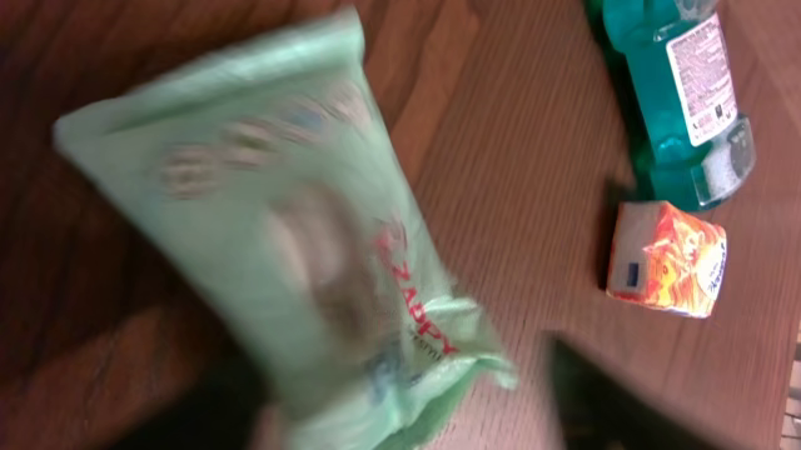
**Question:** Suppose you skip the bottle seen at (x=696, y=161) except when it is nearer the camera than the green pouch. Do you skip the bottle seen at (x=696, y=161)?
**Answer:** Yes

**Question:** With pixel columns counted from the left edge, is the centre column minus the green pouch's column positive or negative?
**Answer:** Positive

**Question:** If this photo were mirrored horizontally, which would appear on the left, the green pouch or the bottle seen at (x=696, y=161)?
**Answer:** The bottle

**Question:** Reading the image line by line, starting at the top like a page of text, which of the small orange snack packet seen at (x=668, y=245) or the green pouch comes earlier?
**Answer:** The green pouch

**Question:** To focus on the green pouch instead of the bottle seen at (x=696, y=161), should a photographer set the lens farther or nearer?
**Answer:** Nearer

